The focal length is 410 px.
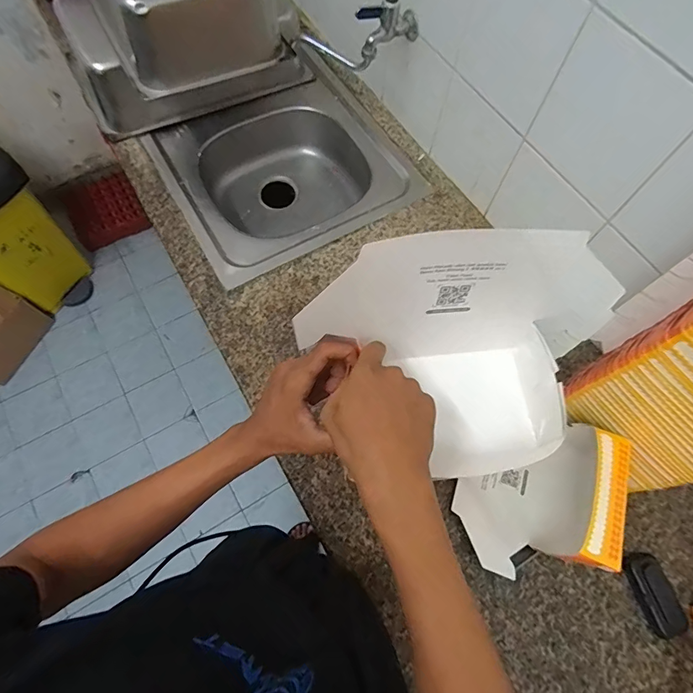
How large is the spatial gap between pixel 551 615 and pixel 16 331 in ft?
5.957

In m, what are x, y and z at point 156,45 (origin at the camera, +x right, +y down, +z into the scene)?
(-0.336, -0.534, 0.733)

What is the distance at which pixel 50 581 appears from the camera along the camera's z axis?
1.267 feet

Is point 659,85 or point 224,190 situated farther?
point 224,190

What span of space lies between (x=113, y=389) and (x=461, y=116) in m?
1.446

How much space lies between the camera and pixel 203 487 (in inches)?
16.40

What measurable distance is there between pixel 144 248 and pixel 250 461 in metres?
1.624

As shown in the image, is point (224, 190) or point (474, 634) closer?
point (474, 634)

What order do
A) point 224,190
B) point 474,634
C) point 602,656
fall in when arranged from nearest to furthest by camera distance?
point 474,634, point 602,656, point 224,190

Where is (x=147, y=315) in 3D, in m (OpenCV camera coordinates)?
(-0.790, -0.124, 1.641)

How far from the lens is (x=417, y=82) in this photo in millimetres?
874

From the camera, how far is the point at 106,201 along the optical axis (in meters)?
1.718

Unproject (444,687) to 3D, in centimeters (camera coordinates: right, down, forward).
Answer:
(6.7, 23.3, 28.3)

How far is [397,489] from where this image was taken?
0.308 metres

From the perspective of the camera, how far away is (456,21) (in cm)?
71.1

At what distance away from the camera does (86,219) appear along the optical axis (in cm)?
171.5

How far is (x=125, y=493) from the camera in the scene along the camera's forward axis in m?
0.419

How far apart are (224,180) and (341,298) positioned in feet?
2.758

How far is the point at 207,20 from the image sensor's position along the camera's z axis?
74.1 centimetres

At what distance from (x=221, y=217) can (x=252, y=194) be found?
0.632ft

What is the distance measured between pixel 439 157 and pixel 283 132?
0.397m

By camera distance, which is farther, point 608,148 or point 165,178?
point 165,178

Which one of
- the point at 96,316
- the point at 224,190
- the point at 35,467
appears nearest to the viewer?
the point at 224,190
